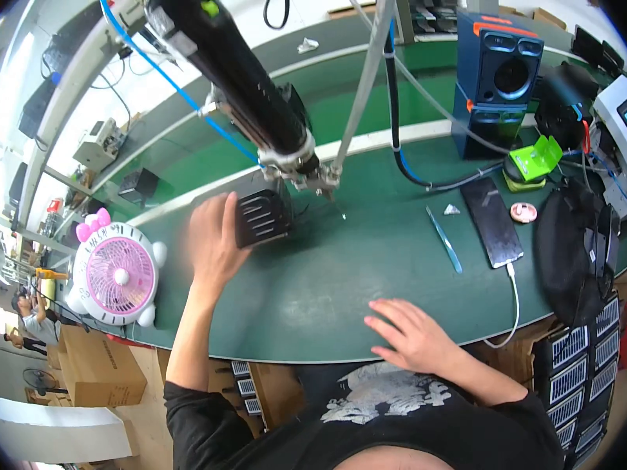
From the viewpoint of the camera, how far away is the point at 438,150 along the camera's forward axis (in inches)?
16.51

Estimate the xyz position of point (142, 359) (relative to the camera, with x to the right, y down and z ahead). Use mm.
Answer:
(-1509, 1115, 1526)

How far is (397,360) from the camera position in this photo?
0.299 meters

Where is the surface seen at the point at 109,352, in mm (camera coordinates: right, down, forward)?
(-1606, 939, 1214)

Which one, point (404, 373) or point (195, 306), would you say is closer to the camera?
point (195, 306)

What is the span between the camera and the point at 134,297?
1.766 ft

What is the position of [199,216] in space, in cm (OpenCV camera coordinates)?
(-16.4, -2.6, 32.0)

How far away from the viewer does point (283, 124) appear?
17.4 cm

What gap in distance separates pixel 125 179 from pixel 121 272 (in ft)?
1.619

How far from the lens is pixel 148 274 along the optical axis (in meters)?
0.525

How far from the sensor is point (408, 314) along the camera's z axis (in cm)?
29.7

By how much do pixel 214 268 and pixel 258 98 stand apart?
257mm

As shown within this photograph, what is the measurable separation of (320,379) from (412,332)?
297 mm

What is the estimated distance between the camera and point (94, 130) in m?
0.872

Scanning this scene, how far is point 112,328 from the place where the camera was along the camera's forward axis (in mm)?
538

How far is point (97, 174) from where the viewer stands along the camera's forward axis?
1167mm

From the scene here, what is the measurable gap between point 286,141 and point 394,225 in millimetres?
275

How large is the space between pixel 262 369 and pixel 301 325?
0.270 metres

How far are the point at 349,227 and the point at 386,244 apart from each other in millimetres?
75
